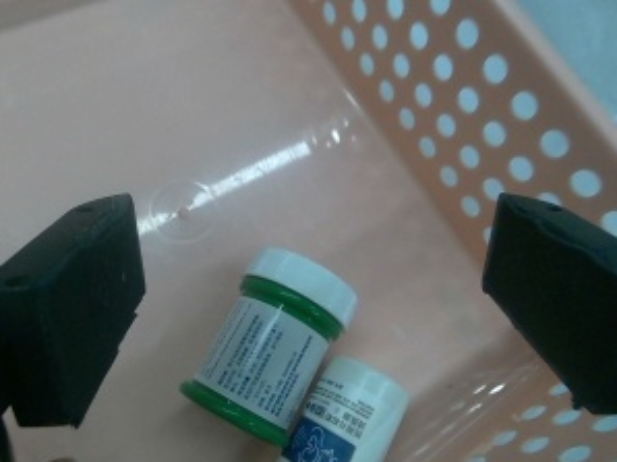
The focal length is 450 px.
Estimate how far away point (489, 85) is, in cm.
14.7
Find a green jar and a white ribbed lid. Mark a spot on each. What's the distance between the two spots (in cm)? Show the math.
Green jar: pixel (290, 315), depth ≈ 14.0 cm
White ribbed lid: pixel (280, 266), depth ≈ 14.4 cm
Difference across the image ≈ 1.6 cm
Depth difference = 14.4 − 14.0 = 0.4 cm
Straight-line distance = √(difference across the image² + depth difference²) = √(1.6² + 0.4²) = 1.6 cm
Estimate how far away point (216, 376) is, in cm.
13.6
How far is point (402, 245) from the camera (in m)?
0.193
